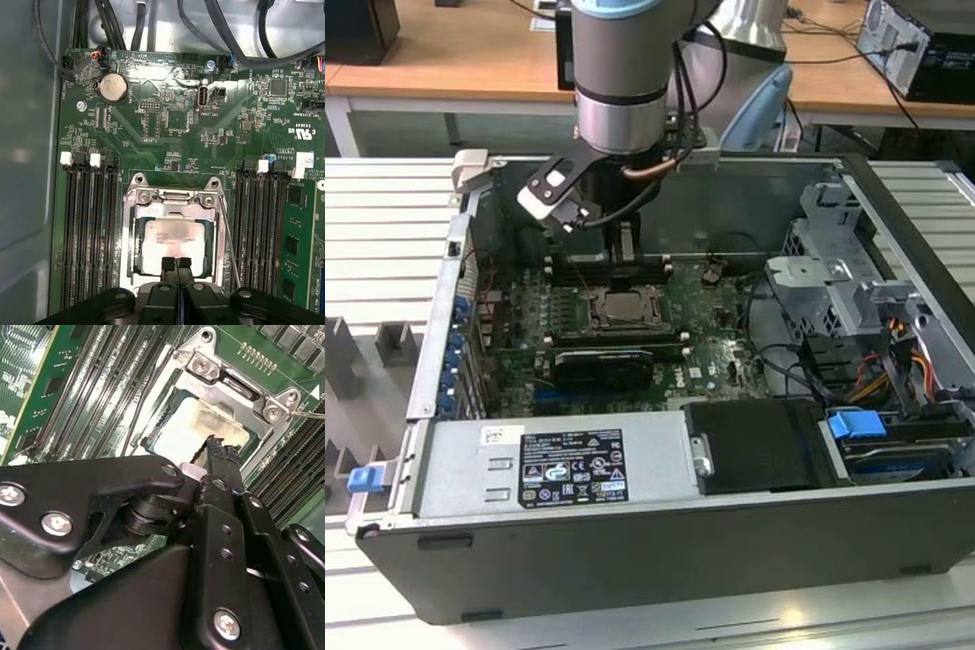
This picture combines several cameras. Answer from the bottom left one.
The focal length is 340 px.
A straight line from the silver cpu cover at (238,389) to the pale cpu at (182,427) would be 4 cm long.
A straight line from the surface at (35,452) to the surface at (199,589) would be 15 cm long.
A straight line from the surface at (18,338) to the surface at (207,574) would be 16 cm long.
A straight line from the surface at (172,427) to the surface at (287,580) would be 12 cm long.
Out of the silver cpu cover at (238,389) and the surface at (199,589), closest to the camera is the surface at (199,589).
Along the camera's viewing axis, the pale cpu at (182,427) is 18 cm out.
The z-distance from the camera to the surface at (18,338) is 17 cm.
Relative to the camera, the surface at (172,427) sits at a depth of 18 cm.
